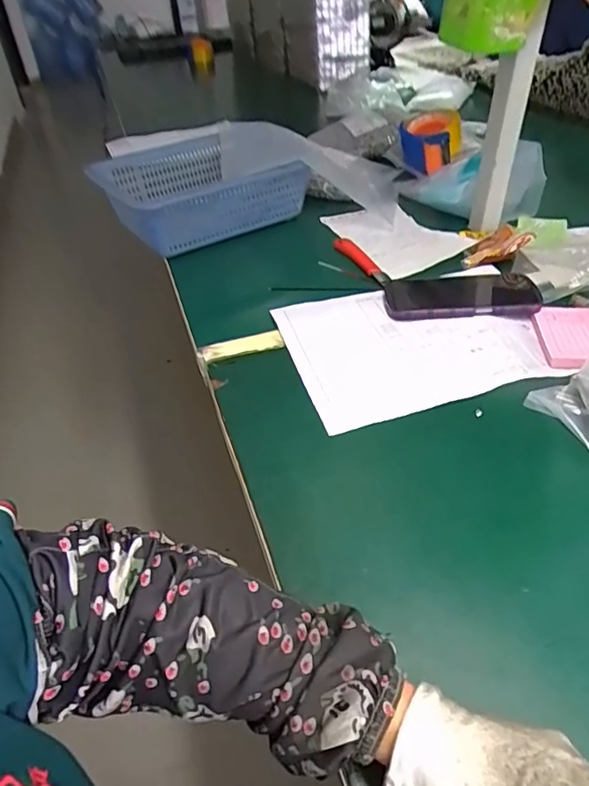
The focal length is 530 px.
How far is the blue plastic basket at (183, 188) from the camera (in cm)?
80.0
